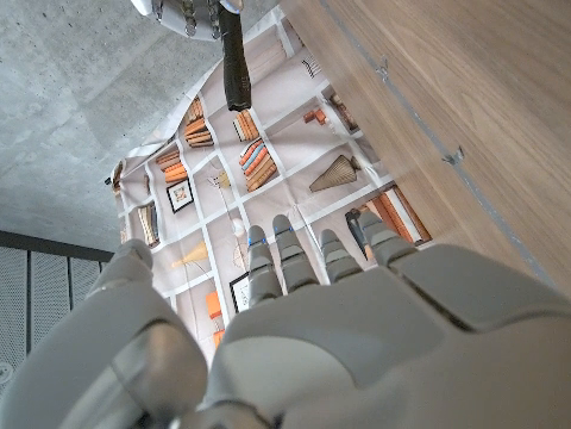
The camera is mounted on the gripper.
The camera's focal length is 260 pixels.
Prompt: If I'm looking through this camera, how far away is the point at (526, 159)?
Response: ~0.262 m.

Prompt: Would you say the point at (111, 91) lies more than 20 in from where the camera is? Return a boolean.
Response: True

